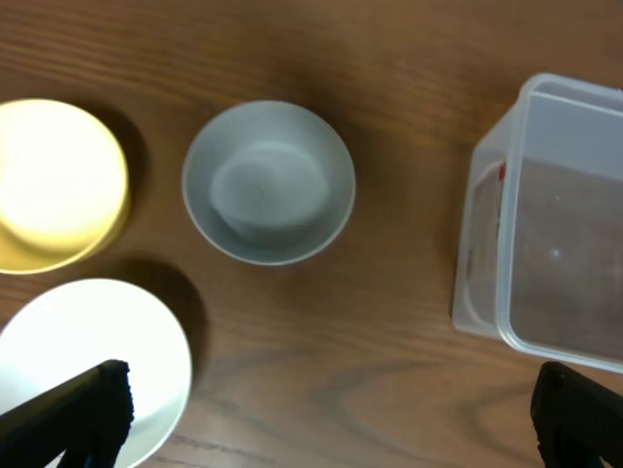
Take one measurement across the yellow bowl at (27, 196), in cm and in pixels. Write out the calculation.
Real size ≈ 11.7 cm
Opposite edges: (27, 100), (27, 272)
Size in pixels = 272 - 100 = 172 px
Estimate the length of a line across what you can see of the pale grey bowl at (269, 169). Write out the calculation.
Real size ≈ 12.2 cm
Opposite edges: (182, 183), (354, 183)
Size in pixels = 354 - 182 = 172 px
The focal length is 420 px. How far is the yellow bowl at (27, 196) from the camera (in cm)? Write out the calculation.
Depth = focal length * real size / size in pixels = 420 * 11.7 / 172 = 28.6 cm
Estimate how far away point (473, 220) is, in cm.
33.7
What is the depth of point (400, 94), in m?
0.38
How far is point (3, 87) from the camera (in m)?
0.33
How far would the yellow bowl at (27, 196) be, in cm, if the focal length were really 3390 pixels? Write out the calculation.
Depth = focal length * real size / size in pixels = 3390 * 11.7 / 172 = 230.6 cm
